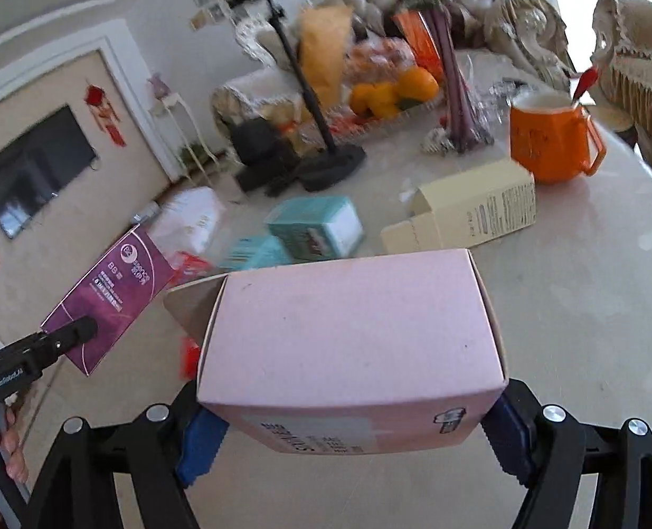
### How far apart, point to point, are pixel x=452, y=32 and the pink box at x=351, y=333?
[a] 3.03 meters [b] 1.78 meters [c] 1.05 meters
b

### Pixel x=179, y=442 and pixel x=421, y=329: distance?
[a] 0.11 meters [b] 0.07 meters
b

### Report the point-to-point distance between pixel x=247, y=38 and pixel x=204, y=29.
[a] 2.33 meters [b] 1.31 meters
b

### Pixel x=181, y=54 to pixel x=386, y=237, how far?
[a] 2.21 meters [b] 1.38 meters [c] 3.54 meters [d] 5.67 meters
c

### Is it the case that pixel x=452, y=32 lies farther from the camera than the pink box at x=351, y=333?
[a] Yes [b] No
a

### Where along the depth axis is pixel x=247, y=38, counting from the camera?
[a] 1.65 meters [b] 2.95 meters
a

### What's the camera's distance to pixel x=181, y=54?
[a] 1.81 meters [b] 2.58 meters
b

